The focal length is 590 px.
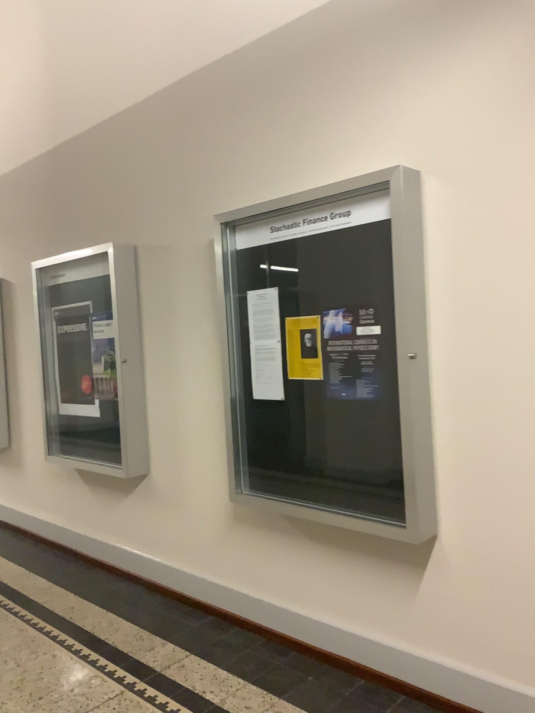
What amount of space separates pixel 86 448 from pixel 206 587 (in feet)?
4.61

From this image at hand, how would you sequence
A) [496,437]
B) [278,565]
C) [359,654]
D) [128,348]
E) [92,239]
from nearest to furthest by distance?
[496,437] → [359,654] → [278,565] → [128,348] → [92,239]

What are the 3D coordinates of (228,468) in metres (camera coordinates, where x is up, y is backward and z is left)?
(-0.64, -3.20, 0.20)

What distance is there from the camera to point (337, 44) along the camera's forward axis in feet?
8.69

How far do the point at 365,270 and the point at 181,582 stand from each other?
2.25 metres

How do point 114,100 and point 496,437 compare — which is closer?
point 496,437

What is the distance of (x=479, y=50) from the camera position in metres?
2.21

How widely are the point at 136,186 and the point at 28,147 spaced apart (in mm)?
1303

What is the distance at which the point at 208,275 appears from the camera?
130 inches

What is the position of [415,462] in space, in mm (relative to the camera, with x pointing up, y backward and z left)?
(-446, -2330, -583)

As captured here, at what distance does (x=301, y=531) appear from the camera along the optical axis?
2934mm

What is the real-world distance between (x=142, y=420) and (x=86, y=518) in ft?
3.48

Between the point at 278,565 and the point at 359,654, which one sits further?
the point at 278,565

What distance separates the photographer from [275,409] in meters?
2.93

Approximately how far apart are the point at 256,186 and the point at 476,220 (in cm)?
119

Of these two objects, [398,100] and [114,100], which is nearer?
[398,100]

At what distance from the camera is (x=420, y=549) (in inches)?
97.9

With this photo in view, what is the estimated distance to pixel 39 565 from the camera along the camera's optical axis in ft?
13.8

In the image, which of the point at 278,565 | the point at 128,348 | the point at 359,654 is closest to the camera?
the point at 359,654

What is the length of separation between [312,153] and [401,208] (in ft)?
1.98

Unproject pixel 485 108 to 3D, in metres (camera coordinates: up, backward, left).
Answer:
(0.89, -2.21, -0.81)

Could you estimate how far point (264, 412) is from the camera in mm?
2977

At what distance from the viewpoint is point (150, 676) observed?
2.77 m
